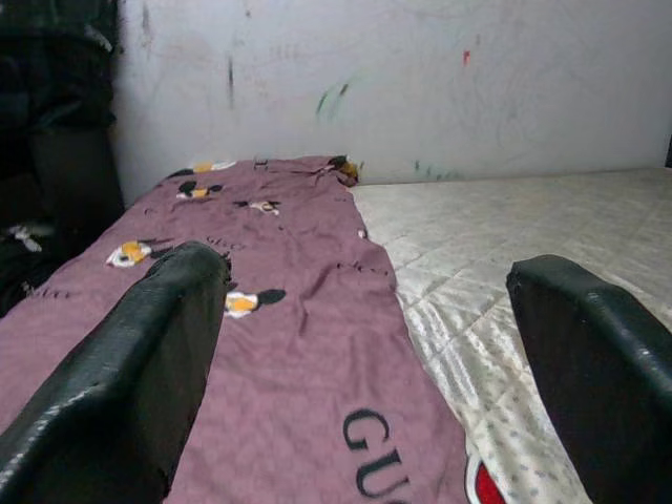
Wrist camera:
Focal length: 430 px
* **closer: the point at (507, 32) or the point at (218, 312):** point at (218, 312)
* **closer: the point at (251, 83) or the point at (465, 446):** point at (465, 446)
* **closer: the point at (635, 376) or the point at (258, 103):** point at (635, 376)
